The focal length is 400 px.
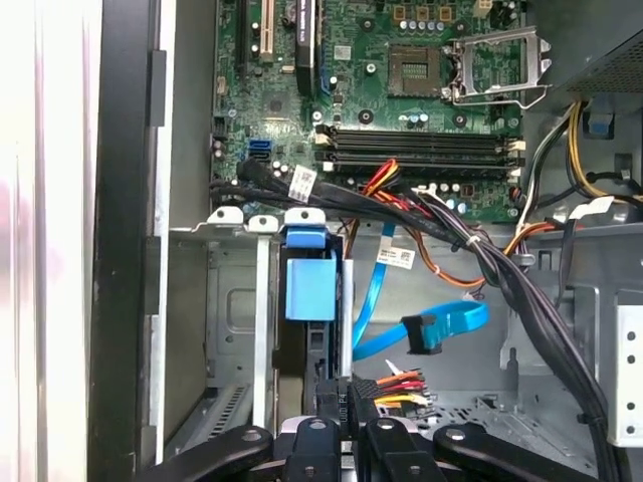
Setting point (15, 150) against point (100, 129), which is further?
point (15, 150)

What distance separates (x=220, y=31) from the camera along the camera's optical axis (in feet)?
1.034

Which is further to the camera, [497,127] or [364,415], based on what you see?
[497,127]

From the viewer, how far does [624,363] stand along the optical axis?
16.9 cm

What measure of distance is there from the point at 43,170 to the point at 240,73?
0.599 feet

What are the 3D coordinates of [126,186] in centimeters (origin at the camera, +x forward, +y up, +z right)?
(15.4, 2.3, -7.5)

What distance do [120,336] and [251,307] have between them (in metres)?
0.173

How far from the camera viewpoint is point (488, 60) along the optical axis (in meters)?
0.317

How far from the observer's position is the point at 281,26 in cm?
31.4

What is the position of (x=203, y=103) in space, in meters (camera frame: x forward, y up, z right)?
(0.284, 0.101, -0.083)

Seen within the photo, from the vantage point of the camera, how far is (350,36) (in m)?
0.317

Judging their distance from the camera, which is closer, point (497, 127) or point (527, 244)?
point (527, 244)

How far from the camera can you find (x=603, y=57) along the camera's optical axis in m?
0.241

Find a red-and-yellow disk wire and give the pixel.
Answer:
(398, 384)

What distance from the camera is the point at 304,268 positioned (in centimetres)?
17.2

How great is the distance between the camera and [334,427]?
0.114 meters

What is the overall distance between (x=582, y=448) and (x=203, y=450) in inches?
9.79

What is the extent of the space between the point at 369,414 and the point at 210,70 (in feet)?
0.904
